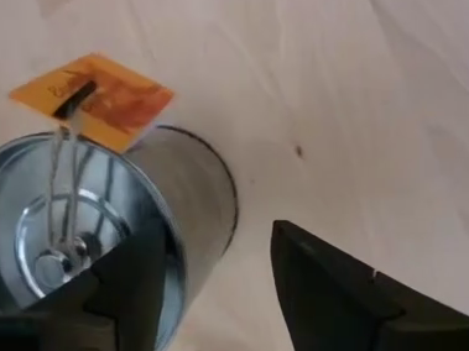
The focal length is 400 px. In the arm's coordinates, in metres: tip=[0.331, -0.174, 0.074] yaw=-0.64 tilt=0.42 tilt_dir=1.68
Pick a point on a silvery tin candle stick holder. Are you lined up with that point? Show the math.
Silvery tin candle stick holder: pixel (78, 225)
Where the gripper would land: (253, 200)
Error right in the image ~ -0.041 m
Error up in the image ~ 0.000 m
Image right, in the arm's axes = (cos(yaw), sin(yaw)) = (cos(-0.64), sin(-0.64)) = (0.802, -0.597)
Image up, in the arm's axes = (-sin(yaw), cos(yaw)) = (0.597, 0.802)
Move = error right * image right + error up * image up = -0.041 * (0.802, -0.597) + 0.000 * (0.597, 0.802) = (-0.033, 0.024) m
Target = tip + move = (0.331, -0.174) + (-0.033, 0.024) = (0.298, -0.150) m
Distance to move = sqrt((-0.033)**2 + 0.024**2) = 0.041 m
Lined up (within 0.02 m)? 0.041 >= 0.02, so no
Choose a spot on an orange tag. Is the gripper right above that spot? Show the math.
Orange tag: pixel (93, 99)
Where the gripper would land: (253, 200)
Error right in the image ~ -0.037 m
Error up in the image ~ 0.038 m
Image right, in the arm's axes = (cos(yaw), sin(yaw)) = (cos(-0.64), sin(-0.64)) = (0.802, -0.597)
Image up, in the arm's axes = (-sin(yaw), cos(yaw)) = (0.597, 0.802)
Move = error right * image right + error up * image up = -0.037 * (0.802, -0.597) + 0.038 * (0.597, 0.802) = (-0.007, 0.053) m
Target = tip + move = (0.331, -0.174) + (-0.007, 0.053) = (0.324, -0.121) m
Distance to move = sqrt((-0.007)**2 + 0.053**2) = 0.053 m
Lined up (within 0.02 m)? 0.053 >= 0.02, so no
